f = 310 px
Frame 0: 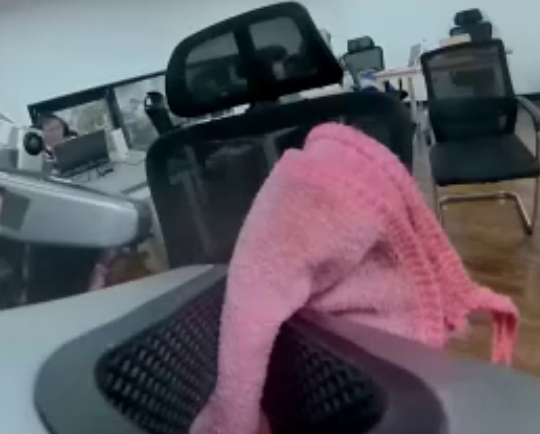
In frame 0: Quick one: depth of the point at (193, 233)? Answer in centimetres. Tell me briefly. It's roughly 62.0 cm from the lens.
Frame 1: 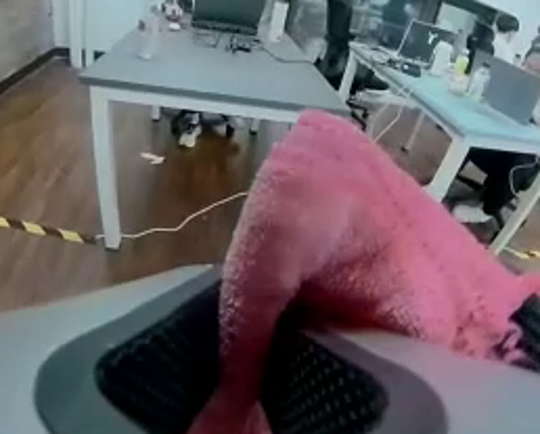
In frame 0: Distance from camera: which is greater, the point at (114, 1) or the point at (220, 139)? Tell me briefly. the point at (114, 1)
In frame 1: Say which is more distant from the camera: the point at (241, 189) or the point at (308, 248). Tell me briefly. The point at (241, 189) is more distant.
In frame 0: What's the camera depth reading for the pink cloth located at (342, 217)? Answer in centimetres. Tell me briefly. 9.9 cm or so.
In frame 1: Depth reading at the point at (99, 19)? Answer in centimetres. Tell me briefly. Its depth is about 219.9 cm.
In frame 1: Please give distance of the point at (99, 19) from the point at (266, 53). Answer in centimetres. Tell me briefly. Best guess: 211.6 cm.
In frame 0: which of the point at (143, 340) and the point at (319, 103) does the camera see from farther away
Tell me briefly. I'd go with the point at (319, 103).
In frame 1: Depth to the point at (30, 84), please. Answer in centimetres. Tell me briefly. It's roughly 197.8 cm from the lens.
